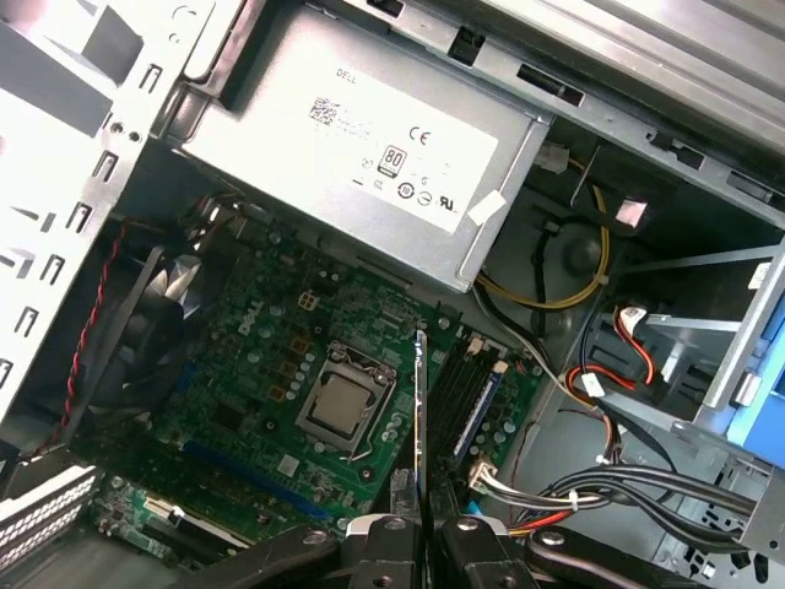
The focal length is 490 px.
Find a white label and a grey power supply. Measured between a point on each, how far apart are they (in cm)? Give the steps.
White label: at (410, 153), depth ≈ 19.7 cm
Grey power supply: at (363, 131), depth ≈ 19.7 cm
Difference in the image plane ≈ 2.1 cm
Depth difference = 19.7 − 19.7 = 0.0 cm
Distance = √(difference in the image plane² + depth difference²) = √(2.1² + 0.0²) = 2.1 cm
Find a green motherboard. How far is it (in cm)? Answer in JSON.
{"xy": [282, 428], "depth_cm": 33.9}
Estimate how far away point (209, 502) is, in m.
0.282
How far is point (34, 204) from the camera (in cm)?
33.0
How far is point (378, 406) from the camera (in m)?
0.335
